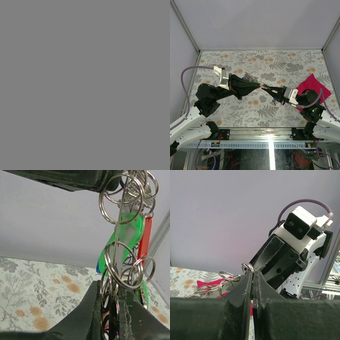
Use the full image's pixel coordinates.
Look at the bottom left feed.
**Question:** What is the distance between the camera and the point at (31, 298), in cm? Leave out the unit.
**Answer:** 67

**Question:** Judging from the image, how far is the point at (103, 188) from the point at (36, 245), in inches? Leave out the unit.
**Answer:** 30

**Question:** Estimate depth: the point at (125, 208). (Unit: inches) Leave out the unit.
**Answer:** 6

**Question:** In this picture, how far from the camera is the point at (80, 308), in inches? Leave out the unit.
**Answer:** 4

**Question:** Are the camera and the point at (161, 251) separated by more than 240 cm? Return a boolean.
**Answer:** False

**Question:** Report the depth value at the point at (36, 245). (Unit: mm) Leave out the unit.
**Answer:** 865

